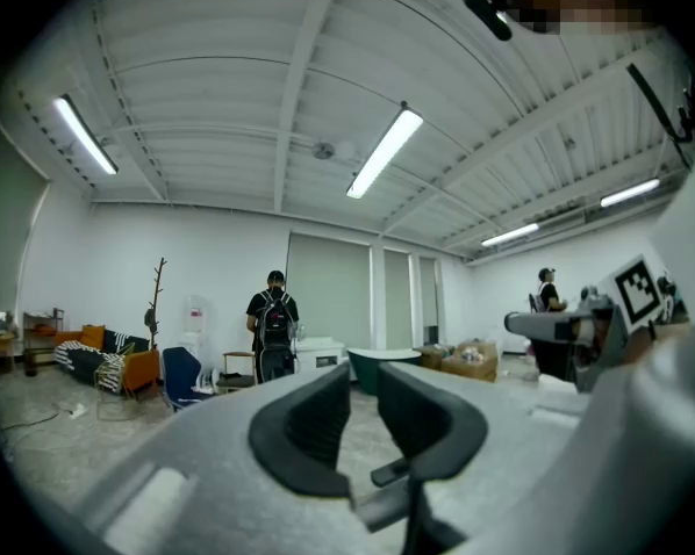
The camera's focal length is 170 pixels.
Operator: Tell me the distance between the standing person at <276, 322> and the point at <384, 340>.
1) 10.1 feet 2) 6.7 feet 3) 15.1 feet
Robot: 2)
Operator: How much more distant than the standing person at <276, 322> is the point at <216, 314>?
1) 1.9 feet 2) 0.2 feet 3) 0.4 feet 4) 0.9 feet
Robot: 1)
Operator: Do you think the point at <417, 262> or the point at <384, 340> is closer to the camera?
1) the point at <384, 340> 2) the point at <417, 262>
Robot: 1)
Operator: the depth at the point at <380, 192>?
1) 11.4 feet 2) 7.7 feet
Robot: 2)
Operator: The point at <200, 230> or the point at <278, 305>, which one's closer?
1) the point at <200, 230> 2) the point at <278, 305>
Robot: 2)
Operator: How far back from the lens is the point at <375, 322>?
1) 9.8 feet 2) 4.7 feet 3) 20.5 feet 4) 2.3 feet
Robot: 1)
